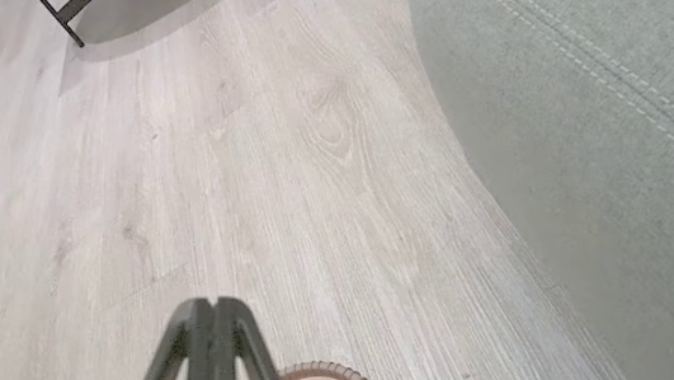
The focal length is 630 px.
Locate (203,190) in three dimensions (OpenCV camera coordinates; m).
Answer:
(-0.212, 0.000, 0.979)

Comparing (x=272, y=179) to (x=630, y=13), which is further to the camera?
(x=272, y=179)

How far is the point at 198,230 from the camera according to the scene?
919 mm

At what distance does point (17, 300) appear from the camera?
103.9cm

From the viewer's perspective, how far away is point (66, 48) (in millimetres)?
1822

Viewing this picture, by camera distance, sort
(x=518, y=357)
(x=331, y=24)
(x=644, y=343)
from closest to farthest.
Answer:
(x=644, y=343)
(x=518, y=357)
(x=331, y=24)

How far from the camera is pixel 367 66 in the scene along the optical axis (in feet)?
3.219

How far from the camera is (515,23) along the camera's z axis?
0.362 m

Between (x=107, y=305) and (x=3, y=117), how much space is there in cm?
109.7

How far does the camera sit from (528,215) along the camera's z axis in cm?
44.8

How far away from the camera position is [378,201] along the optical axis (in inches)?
30.87

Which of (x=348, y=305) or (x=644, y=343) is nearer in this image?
(x=644, y=343)

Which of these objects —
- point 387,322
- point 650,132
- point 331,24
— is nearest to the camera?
point 650,132

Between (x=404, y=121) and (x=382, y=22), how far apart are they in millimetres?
252

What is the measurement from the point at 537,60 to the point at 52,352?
82.9 cm

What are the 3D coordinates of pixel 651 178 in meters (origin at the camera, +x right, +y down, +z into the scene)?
(0.131, -0.004, 0.299)

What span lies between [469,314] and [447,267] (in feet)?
0.206

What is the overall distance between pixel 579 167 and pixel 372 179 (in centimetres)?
47.9

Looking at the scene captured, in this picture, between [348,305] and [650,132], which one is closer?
[650,132]

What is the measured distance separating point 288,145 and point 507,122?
1.872ft

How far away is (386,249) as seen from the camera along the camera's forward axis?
2.393ft

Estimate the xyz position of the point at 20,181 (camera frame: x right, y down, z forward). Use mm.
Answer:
(-739, -23, 1364)

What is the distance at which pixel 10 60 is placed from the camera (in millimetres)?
2077
